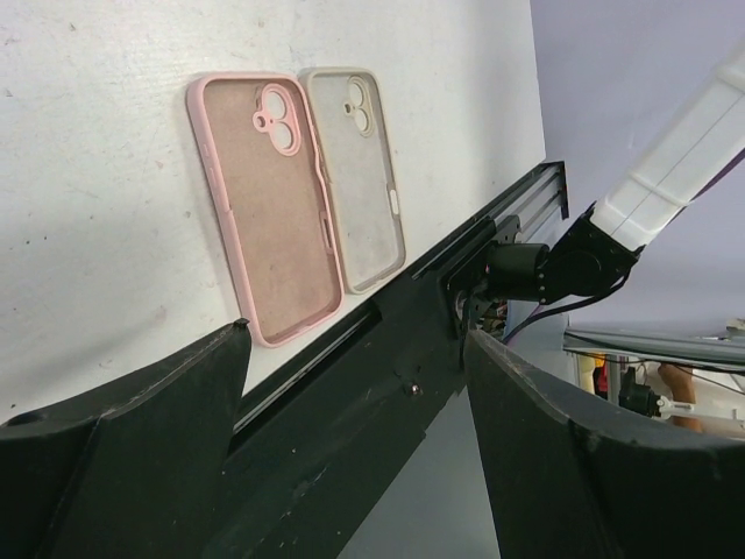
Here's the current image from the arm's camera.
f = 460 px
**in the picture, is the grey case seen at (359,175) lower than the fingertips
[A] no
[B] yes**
A

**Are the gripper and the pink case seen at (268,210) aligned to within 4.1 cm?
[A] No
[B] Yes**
A

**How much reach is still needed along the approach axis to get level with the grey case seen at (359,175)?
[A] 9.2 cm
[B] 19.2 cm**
B

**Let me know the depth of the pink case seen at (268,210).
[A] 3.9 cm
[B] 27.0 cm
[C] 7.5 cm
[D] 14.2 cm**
B

